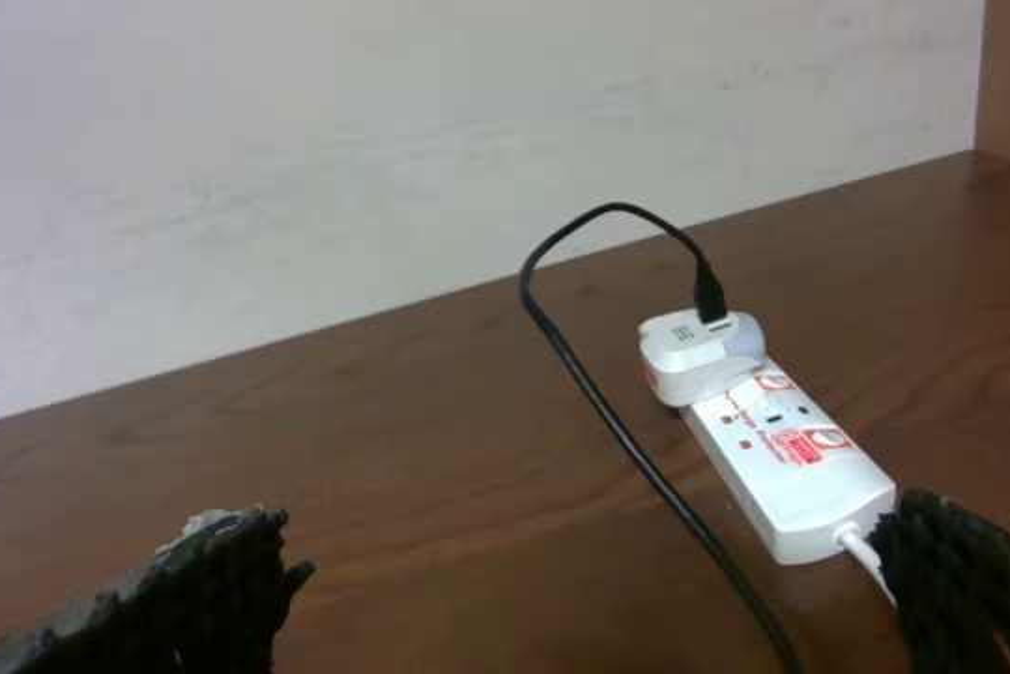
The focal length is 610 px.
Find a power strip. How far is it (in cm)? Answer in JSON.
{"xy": [812, 489], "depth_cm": 27.6}
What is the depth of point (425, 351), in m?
0.521
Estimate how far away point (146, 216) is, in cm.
52.6
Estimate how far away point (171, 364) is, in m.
0.591
